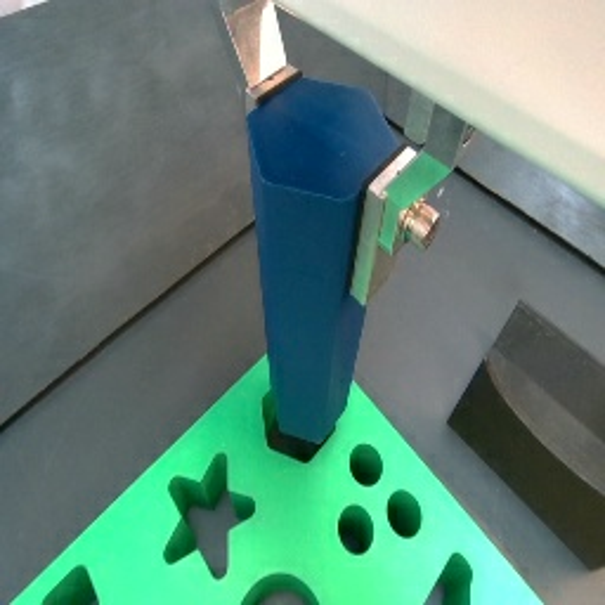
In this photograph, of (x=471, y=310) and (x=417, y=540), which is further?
(x=471, y=310)

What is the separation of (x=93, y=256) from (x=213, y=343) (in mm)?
121

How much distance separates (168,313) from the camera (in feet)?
1.175

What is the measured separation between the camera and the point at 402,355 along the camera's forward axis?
1.116ft

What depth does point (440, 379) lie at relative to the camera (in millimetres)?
329

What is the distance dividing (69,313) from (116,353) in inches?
1.83

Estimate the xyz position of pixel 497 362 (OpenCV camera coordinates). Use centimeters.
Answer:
(18.1, 3.9, 33.0)

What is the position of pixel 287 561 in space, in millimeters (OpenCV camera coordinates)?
(-5, 112, 214)

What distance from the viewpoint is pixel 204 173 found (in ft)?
1.248

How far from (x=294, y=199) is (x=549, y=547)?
0.287 m

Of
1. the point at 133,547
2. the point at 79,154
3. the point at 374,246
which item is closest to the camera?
the point at 374,246

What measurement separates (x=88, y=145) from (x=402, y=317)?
0.311 metres

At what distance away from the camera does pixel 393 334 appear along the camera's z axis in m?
0.351

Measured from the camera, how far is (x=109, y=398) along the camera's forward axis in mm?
315

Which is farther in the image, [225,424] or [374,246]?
[225,424]

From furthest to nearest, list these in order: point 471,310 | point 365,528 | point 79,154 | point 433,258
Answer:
1. point 433,258
2. point 471,310
3. point 79,154
4. point 365,528

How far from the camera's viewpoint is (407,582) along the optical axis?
0.210 meters

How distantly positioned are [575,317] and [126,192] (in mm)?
444

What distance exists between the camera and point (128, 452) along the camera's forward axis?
293 millimetres

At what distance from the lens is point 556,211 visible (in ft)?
1.393

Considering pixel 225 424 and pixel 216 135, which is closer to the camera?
pixel 225 424

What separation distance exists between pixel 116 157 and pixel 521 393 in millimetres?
391

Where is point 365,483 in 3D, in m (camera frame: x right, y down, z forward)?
(0.051, 0.099, 0.272)
